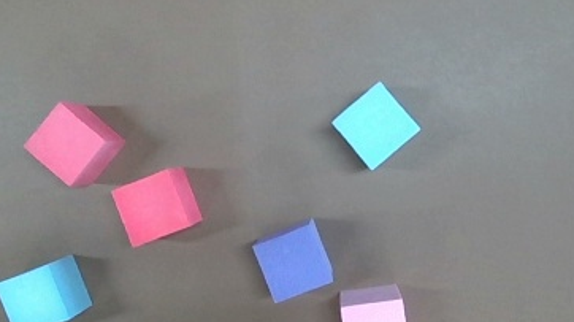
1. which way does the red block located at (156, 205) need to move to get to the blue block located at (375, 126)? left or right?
right
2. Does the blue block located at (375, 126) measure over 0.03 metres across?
yes
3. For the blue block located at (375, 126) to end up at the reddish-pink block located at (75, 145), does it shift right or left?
left
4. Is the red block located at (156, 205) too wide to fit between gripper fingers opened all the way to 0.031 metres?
yes
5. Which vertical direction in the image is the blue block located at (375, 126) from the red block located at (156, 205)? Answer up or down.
up
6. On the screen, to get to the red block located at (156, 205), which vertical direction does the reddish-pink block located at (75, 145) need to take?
down
